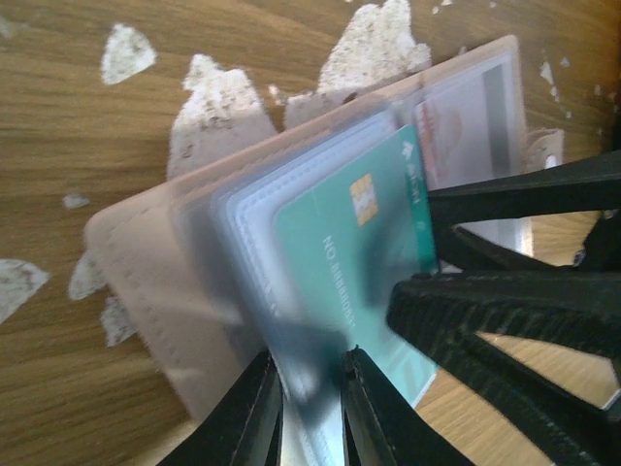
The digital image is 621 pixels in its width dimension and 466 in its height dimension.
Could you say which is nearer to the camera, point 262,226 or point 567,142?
point 262,226

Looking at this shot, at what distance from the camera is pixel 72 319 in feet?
0.237

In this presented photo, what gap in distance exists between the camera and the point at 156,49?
0.073m

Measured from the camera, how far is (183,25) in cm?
7.5

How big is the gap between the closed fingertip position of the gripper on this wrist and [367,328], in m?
0.018

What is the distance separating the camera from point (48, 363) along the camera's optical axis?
2.80 inches

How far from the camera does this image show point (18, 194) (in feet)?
0.211

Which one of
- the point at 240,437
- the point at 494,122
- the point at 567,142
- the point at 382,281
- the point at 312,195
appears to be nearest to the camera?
the point at 240,437

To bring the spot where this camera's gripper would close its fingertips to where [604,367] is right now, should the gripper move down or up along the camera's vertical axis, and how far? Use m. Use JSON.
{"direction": "down", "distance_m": 0.078}

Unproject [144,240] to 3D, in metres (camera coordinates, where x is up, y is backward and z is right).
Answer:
(-0.001, -0.074, -0.032)

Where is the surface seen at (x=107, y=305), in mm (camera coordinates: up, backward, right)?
(-14, -76, -40)

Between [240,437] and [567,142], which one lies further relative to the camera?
[567,142]

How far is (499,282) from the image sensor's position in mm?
79

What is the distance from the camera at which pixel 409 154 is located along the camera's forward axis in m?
0.102

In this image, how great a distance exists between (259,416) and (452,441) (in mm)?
145

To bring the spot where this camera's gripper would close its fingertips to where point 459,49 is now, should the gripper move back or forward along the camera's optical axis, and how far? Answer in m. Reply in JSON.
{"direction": "forward", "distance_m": 0.034}

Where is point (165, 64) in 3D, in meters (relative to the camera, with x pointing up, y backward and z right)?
(0.034, -0.075, -0.028)

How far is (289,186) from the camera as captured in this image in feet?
0.246

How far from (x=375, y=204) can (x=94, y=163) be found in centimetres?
6.1

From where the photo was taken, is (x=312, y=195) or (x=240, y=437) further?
(x=312, y=195)

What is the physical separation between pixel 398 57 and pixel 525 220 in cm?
11.0

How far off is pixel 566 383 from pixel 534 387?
231mm

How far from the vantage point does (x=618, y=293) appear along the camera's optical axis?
0.068 meters

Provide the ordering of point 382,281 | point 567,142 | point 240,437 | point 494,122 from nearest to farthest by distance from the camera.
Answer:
1. point 240,437
2. point 382,281
3. point 494,122
4. point 567,142

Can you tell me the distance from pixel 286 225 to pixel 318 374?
36 mm

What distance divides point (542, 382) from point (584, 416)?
0.012 meters

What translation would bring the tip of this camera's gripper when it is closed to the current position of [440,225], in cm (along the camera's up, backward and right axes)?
(3.8, -2.4, 4.0)
